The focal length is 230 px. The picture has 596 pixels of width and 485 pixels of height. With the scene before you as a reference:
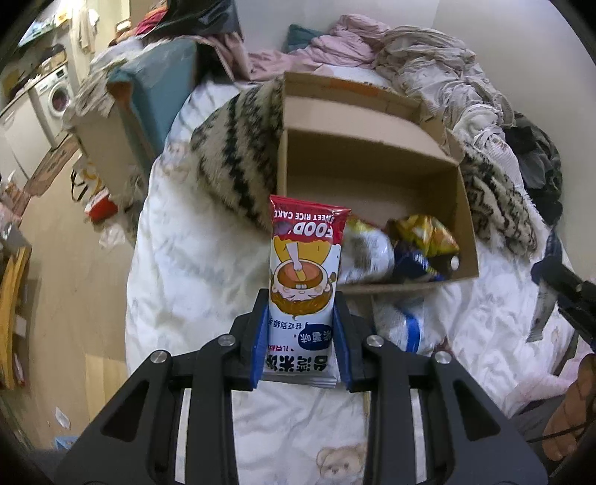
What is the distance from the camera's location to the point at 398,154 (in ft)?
0.94

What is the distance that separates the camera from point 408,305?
280 millimetres

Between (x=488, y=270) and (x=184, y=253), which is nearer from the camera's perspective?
(x=184, y=253)

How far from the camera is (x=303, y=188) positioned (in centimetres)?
34.5

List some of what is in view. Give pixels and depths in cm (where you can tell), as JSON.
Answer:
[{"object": "bed", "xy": [193, 261], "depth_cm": 29.7}, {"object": "cardboard box", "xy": [372, 160], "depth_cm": 30.8}, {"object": "washing machine", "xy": [56, 100]}, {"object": "red-and-white sweet rice cake packet", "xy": [303, 283], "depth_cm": 10.4}]

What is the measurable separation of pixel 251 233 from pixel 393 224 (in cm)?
22.8

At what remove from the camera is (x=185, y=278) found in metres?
0.28

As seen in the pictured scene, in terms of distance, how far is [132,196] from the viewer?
0.66 metres

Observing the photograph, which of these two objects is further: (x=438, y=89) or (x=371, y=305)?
(x=438, y=89)

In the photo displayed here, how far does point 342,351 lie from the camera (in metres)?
0.08

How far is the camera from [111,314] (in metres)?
0.63

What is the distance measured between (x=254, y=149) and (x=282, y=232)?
241 millimetres

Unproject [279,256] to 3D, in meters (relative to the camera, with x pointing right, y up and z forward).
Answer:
(-0.009, -0.008, 0.108)

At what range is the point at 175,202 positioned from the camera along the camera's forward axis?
0.36m

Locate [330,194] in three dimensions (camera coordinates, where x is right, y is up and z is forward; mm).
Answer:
(48, 69, 351)

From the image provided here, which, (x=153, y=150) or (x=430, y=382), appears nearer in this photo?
(x=430, y=382)

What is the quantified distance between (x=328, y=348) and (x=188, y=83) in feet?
2.63

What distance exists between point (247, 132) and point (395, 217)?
274 mm
